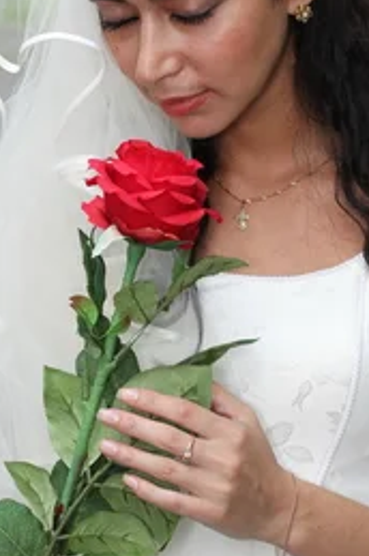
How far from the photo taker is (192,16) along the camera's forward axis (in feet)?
5.60

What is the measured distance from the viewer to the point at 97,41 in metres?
1.80

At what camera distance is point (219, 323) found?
1769 mm

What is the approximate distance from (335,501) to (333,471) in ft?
0.36

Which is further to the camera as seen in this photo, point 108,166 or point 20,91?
point 20,91

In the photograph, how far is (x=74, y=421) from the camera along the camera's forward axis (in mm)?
1579

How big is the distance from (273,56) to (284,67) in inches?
2.8

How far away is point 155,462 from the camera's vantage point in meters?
1.50

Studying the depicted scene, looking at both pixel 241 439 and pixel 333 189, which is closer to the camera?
pixel 241 439

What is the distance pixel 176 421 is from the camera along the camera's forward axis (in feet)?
4.93

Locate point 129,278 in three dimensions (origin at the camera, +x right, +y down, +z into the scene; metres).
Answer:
(-0.05, 0.00, 1.54)

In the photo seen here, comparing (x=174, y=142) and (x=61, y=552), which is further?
(x=174, y=142)

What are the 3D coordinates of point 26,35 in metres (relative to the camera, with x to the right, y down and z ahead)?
(-0.18, -0.27, 1.87)

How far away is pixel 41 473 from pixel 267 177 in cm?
48

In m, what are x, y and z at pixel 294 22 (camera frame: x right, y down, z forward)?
(0.13, -0.29, 1.93)

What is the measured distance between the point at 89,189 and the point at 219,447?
0.35 m

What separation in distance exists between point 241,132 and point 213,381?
35 cm

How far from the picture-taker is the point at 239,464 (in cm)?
153

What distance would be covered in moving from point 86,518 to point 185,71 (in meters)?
0.48

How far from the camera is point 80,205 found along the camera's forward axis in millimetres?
1751

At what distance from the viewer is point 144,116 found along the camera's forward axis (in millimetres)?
1836
